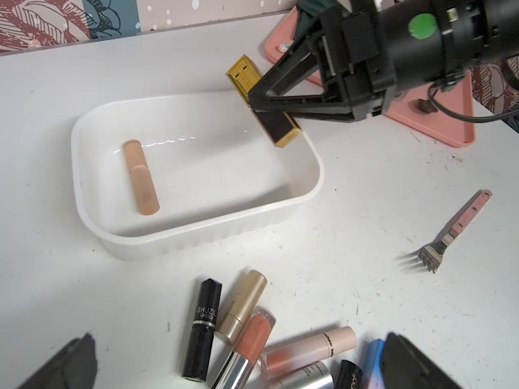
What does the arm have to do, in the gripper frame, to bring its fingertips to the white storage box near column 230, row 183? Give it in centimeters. Go 1.0 centimeters to the left, 9.3 centimeters down and 27.1 centimeters forward.
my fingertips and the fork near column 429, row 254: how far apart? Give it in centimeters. About 35.6 centimeters from the fork near column 429, row 254.
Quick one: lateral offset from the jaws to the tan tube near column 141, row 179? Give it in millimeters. 106 millimeters to the left.
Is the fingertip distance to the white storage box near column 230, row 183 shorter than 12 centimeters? No
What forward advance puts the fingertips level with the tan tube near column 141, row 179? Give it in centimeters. The tan tube near column 141, row 179 is 23.8 centimeters ahead.
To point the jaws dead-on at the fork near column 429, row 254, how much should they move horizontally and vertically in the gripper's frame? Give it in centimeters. To line the gripper up with the fork near column 429, row 254 in its own frame, it should move 22.7 centimeters to the right and 15.7 centimeters down.
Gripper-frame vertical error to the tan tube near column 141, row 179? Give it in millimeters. The up/down offset of the tan tube near column 141, row 179 from the tool axis, in the end effector's frame, is 70 millimeters down.
